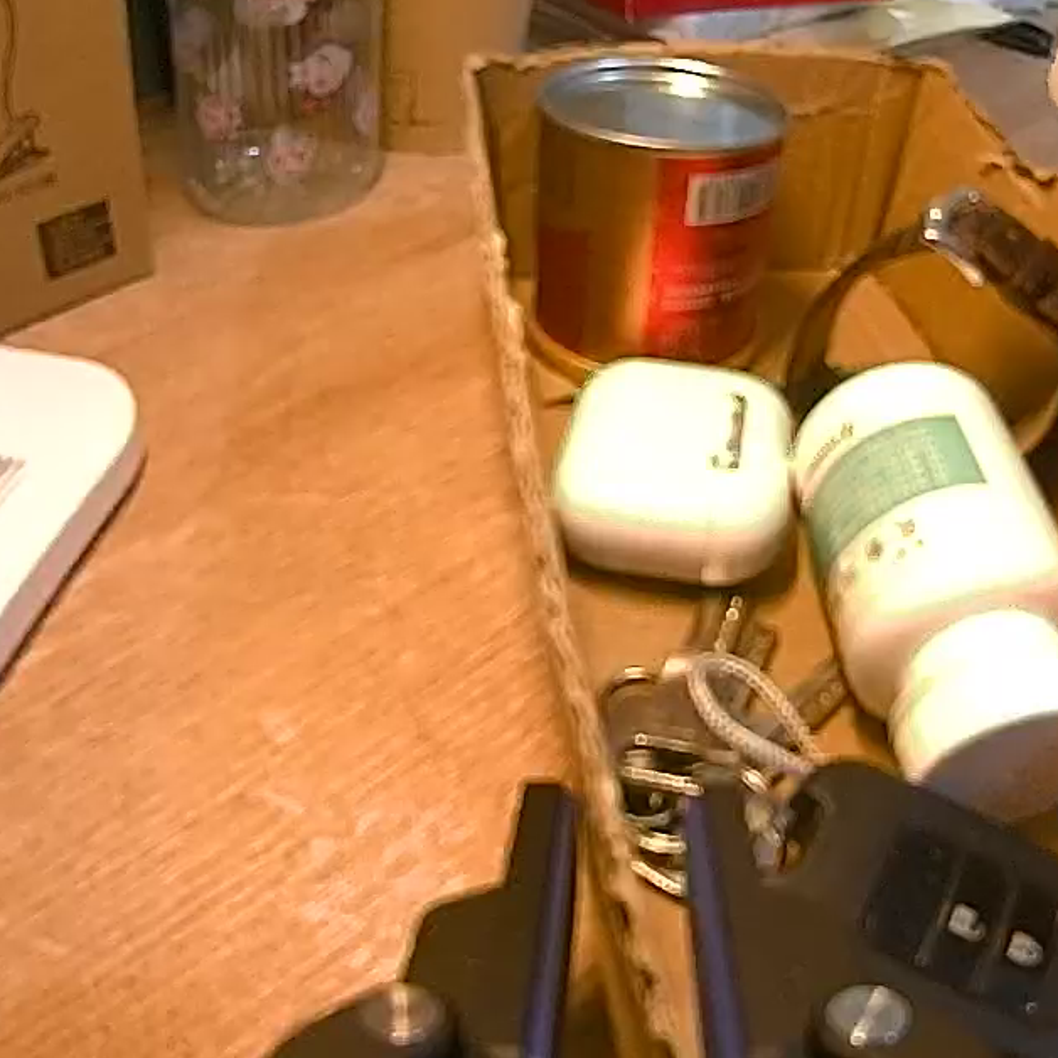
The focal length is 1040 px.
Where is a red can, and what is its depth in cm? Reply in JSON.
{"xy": [661, 214], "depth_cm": 19.9}
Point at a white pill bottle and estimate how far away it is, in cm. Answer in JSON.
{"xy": [939, 568], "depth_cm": 15.3}
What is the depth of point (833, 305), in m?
0.225
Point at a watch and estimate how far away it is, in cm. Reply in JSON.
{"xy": [1031, 282], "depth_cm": 17.5}
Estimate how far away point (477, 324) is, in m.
0.256
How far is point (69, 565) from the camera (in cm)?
18.3
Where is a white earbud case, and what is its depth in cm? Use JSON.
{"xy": [673, 467], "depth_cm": 18.7}
